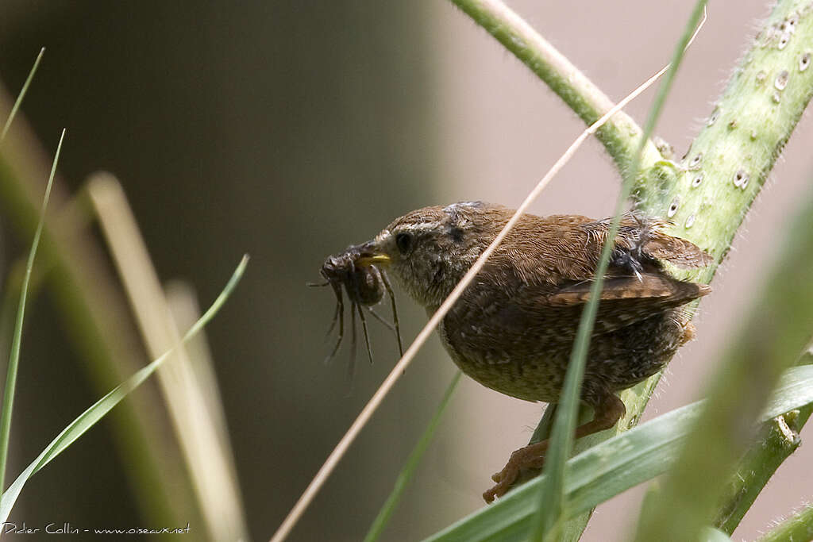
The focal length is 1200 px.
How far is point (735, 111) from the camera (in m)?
0.294
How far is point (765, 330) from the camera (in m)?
0.137
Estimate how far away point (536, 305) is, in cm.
27.1
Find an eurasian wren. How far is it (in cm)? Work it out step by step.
Location: (543, 302)
Edges: (344, 253), (686, 338)
Size in the image = sqrt((686 - 344)^2 + (338 - 253)^2) = 352 px
Actual size ≈ 8.2 cm
Depth = focal length * actual size / size in the image = 1200 * 8.2 / 352 = 28.0 cm
